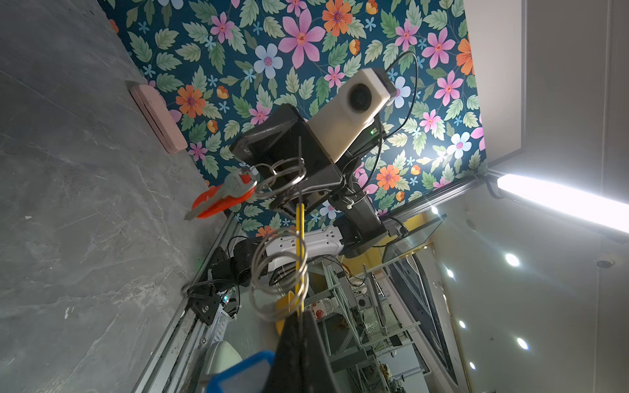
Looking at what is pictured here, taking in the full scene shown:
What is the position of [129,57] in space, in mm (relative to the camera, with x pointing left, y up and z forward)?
(460, 354, 587)

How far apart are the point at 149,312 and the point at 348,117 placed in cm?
40.1

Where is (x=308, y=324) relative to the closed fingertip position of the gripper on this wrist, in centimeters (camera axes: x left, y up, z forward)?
(-0.3, 0.7, -1.1)

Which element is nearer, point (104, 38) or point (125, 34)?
point (104, 38)

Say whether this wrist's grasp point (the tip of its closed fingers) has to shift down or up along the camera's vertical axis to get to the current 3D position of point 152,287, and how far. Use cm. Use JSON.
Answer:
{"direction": "down", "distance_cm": 9.0}

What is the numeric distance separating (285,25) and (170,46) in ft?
1.115

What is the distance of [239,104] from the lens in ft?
2.315

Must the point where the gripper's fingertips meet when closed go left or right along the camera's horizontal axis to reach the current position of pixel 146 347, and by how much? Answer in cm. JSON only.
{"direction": "left", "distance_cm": 22.7}

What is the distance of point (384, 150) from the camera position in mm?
779

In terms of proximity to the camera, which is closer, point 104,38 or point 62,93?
point 62,93

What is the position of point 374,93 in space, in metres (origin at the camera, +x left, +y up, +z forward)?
(-0.062, 0.084, 0.187)

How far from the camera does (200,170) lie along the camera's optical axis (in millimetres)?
760

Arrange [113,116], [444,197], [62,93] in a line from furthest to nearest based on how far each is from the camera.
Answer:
[444,197], [113,116], [62,93]

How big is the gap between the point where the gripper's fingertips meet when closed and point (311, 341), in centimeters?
2.1

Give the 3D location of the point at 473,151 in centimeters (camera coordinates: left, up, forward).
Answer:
(-63.1, 16.2, 80.3)

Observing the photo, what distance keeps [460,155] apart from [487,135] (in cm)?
25.0

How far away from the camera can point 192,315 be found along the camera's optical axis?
16.86 inches

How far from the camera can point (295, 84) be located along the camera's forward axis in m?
0.697

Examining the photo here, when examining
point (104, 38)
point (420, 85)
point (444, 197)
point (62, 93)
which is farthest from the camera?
point (444, 197)

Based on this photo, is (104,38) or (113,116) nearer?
(113,116)

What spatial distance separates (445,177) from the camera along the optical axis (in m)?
0.830

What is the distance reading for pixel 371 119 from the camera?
0.203 m

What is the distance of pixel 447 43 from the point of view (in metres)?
0.685

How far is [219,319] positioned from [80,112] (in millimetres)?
452

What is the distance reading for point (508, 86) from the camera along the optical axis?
2.787 ft

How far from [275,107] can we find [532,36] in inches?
37.72

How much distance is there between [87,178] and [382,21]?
0.804 metres
